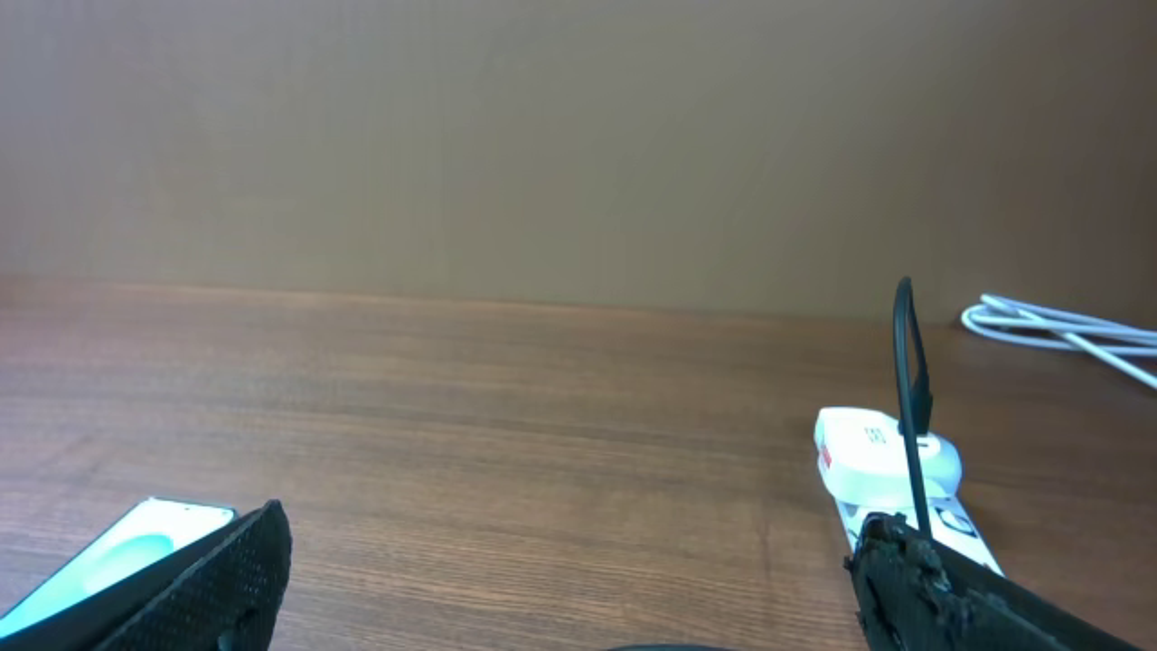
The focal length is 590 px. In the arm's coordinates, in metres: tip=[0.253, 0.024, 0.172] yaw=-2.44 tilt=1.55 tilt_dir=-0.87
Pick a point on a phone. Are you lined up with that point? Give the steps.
Phone: pixel (163, 525)
Spot straight below the gripper: below the picture
Offset right in the picture ≈ -0.240 m
Offset up in the picture ≈ 0.184 m
Picture right, in the arm's axes = (cos(yaw), sin(yaw)) = (cos(-2.44), sin(-2.44)) = (-0.764, -0.645)
Picture up, in the arm's axes = (-sin(yaw), cos(yaw)) = (0.645, -0.764)
Move = offset right × picture right + offset up × picture up = -0.240 × (-0.764, -0.645) + 0.184 × (0.645, -0.764) = (0.302, 0.014) m
Goal = tip + move = (0.253, 0.024) + (0.302, 0.014) = (0.555, 0.038) m
Distance to move = √(0.302² + 0.014²) = 0.302 m
Lined up (within 0.02 m)? 0.302 ≥ 0.02, so no
